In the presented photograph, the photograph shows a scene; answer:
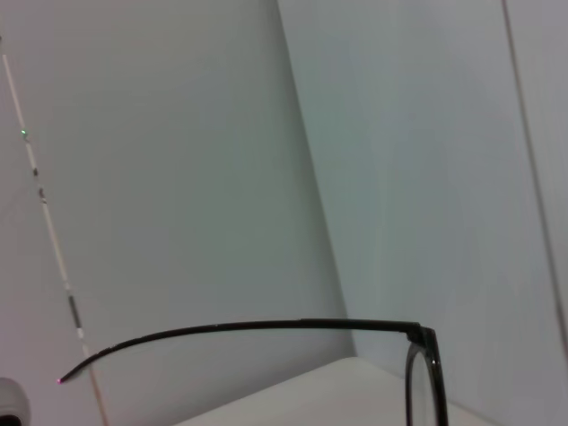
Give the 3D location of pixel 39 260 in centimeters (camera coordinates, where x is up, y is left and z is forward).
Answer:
(-5.9, 30.0, 67.8)

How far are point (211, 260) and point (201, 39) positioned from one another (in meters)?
0.311

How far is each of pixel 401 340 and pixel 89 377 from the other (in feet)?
1.366

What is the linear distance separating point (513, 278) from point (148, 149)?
47.7cm

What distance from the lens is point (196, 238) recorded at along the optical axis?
2.513ft

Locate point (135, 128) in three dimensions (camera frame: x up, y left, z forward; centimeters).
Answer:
(11.2, 19.6, 72.5)

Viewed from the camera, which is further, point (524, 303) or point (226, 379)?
point (226, 379)

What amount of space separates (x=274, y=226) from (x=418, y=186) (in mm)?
263

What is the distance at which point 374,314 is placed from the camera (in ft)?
2.619

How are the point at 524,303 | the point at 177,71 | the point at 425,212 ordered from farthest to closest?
the point at 177,71, the point at 425,212, the point at 524,303

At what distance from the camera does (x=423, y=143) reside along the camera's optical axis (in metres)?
0.601

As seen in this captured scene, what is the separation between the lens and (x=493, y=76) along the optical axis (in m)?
0.491

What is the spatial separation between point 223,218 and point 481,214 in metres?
0.371

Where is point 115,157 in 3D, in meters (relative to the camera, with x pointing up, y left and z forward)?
(0.073, 0.220, 0.714)

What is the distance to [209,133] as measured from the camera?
2.525ft

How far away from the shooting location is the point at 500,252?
1.756 feet

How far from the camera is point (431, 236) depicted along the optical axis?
628 millimetres

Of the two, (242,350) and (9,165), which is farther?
(242,350)

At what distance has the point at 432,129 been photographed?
0.579 m

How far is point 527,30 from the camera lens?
44.6 cm

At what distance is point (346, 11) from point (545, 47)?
29.4 cm

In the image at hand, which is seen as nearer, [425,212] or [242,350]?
[425,212]

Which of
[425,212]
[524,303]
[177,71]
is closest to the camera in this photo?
[524,303]
